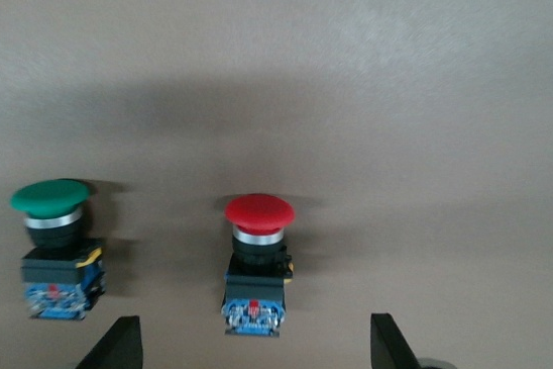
<question>Spin the picture half a turn in its own plane. Which side of the green-capped button near (51,198) is the red button near (257,213) on then, right or left? Answer in JSON.</question>
<answer>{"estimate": "left"}</answer>
<question>Sweeping a sheet leftward across the whole view, which ends up covered last: the green-capped button near (51,198) or the red button near (257,213)? Answer in JSON.</question>
<answer>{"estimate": "the green-capped button"}</answer>
